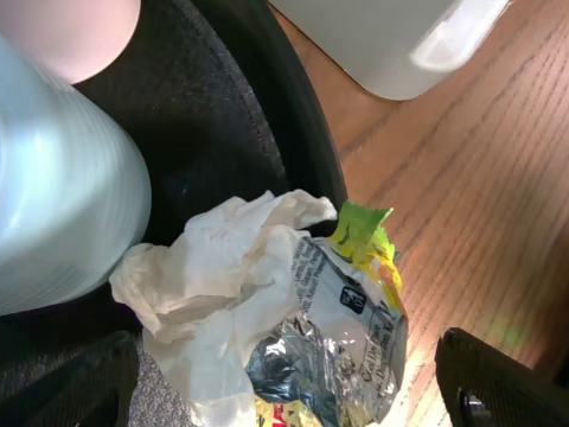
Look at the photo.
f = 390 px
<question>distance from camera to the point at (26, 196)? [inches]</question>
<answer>2.6 inches</answer>
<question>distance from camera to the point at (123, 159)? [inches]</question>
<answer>4.4 inches</answer>
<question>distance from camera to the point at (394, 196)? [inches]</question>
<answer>7.0 inches</answer>
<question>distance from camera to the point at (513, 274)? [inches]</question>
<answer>7.6 inches</answer>
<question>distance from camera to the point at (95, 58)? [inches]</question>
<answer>5.7 inches</answer>
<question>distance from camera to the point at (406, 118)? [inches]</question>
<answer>7.2 inches</answer>
